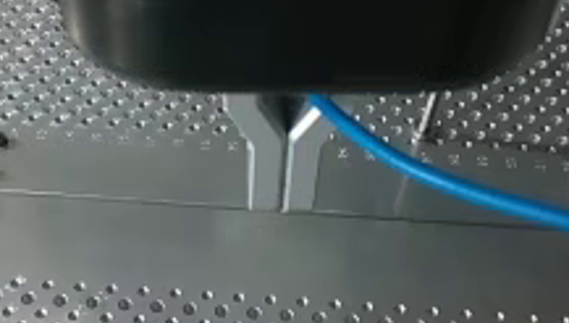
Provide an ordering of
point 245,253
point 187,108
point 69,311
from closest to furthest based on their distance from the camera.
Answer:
1. point 69,311
2. point 245,253
3. point 187,108

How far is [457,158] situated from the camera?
1.922 ft

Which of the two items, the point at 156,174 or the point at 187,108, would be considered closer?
the point at 156,174

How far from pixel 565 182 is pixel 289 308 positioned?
0.735ft

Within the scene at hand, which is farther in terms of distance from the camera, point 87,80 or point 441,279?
point 87,80

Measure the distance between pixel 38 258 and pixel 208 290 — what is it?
0.112 metres

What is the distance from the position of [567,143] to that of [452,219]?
0.119 metres

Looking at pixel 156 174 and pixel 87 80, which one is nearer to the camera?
pixel 156 174

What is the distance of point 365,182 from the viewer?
565mm

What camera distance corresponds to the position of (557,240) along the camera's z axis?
546 mm

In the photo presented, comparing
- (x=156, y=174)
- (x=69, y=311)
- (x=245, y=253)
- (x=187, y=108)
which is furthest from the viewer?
(x=187, y=108)

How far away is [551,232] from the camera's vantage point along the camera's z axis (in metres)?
0.550

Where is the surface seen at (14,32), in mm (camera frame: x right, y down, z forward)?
(-220, -105, 634)

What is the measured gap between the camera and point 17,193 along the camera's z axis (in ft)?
1.753

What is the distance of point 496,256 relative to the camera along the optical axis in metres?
0.533

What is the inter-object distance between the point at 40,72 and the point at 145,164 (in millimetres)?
127

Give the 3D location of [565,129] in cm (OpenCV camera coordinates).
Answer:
(20.8, -2.4, 61.1)

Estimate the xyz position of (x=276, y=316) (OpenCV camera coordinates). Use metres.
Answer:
(-0.005, 0.095, 0.491)

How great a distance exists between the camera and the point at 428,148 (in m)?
0.590

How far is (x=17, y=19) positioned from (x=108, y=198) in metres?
0.206

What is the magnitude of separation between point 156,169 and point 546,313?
0.271 m

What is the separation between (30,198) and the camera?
0.531 m

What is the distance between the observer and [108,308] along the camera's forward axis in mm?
483
